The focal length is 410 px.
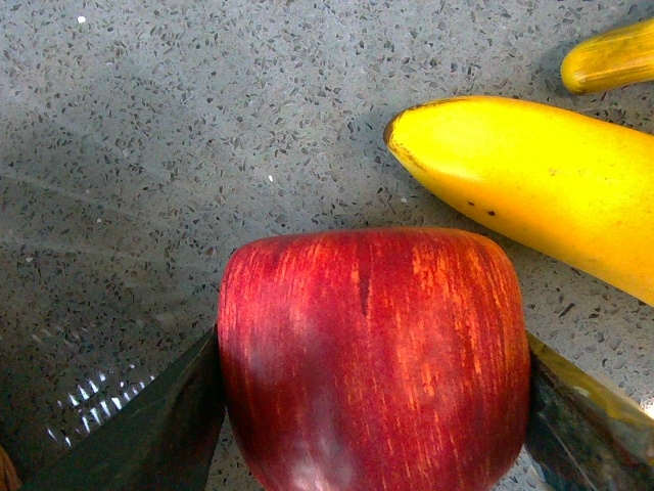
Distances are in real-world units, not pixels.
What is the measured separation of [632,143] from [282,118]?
10.7 cm

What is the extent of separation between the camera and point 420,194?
14.1cm

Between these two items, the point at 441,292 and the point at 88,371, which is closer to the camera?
the point at 441,292

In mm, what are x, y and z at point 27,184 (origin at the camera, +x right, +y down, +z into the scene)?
(-120, -27, 162)

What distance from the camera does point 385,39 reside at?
0.485 ft

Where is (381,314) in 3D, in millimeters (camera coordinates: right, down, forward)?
(10, 11, 70)

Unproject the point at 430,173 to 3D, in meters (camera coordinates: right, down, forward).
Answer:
(0.029, -0.022, 0.115)

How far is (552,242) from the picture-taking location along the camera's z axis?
106 mm

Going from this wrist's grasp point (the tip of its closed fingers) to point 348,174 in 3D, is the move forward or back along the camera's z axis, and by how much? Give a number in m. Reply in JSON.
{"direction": "forward", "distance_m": 0.043}

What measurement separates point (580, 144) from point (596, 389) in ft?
0.20

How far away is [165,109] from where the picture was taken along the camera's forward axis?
15.7 cm

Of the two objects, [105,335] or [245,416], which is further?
[105,335]

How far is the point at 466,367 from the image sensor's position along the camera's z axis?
0.07 meters

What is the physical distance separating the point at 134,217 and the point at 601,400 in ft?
0.50

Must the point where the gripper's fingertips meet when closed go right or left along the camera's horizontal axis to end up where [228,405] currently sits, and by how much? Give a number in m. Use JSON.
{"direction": "left", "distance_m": 0.030}

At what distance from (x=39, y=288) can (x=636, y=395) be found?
0.21 meters

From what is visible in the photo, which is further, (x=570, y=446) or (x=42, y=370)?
(x=42, y=370)

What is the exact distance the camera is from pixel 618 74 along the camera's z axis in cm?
12.3

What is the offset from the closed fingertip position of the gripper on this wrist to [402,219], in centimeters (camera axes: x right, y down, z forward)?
(1.7, -3.2, 3.9)

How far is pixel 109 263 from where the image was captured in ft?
0.50

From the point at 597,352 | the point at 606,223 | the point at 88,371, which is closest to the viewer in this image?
the point at 606,223

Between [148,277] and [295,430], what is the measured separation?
0.10 meters

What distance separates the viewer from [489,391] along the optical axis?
7.2 centimetres

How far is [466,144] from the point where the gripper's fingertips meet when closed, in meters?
0.06

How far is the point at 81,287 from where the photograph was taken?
0.505ft

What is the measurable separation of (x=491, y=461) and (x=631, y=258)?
61mm

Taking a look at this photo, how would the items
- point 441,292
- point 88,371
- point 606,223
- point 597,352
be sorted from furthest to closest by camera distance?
point 88,371 > point 597,352 > point 606,223 > point 441,292
